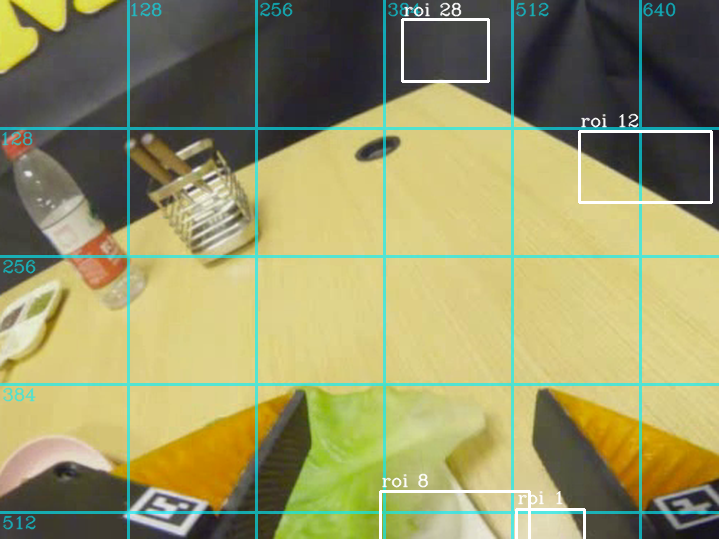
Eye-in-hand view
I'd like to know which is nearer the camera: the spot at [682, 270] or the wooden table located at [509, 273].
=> the spot at [682, 270]
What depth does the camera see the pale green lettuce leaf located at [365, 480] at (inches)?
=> about 7.4 inches
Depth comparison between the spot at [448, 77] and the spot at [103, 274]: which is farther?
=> the spot at [448, 77]
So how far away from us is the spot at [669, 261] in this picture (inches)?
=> about 9.5 inches
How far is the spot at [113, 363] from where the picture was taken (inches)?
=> about 15.8 inches
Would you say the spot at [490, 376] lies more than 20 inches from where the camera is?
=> no
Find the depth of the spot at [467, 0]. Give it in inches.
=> about 26.6 inches
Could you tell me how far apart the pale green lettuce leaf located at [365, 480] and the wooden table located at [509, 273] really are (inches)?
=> about 7.2 inches
